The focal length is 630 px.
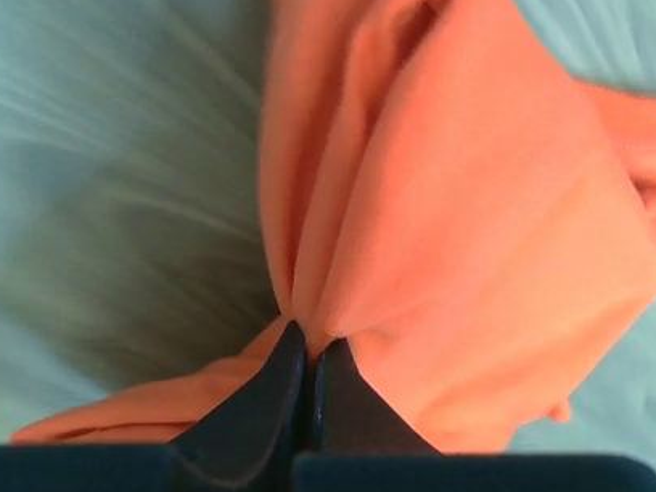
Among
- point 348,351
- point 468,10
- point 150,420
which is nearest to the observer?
point 348,351

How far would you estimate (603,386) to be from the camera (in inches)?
12.92

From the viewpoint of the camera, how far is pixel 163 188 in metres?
0.20

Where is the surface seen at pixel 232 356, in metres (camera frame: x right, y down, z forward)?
(-0.036, 0.042, 0.238)

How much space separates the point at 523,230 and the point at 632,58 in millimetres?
86

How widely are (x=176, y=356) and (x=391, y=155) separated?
0.371 feet

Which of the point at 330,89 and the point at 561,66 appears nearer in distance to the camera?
the point at 330,89

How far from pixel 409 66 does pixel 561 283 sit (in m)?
0.11

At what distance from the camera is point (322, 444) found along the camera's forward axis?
0.08 metres

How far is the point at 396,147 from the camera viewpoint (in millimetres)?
176

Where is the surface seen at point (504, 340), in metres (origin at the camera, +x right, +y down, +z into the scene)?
(0.068, 0.036, 0.241)

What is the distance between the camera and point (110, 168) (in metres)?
0.19

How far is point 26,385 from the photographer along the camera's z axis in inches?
8.49

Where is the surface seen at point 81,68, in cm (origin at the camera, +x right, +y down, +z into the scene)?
(-6.9, -5.0, 17.8)

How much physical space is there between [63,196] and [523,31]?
15.7 centimetres

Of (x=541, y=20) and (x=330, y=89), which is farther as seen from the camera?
(x=541, y=20)

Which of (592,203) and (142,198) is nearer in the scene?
(142,198)

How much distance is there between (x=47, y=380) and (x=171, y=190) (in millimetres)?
81

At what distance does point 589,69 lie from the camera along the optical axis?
0.24 meters

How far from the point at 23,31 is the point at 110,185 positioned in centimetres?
4.9

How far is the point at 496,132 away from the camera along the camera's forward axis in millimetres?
199

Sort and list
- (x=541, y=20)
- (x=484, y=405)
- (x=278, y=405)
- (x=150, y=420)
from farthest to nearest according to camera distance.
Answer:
(x=484, y=405), (x=541, y=20), (x=150, y=420), (x=278, y=405)

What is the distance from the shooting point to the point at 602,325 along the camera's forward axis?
0.899 ft
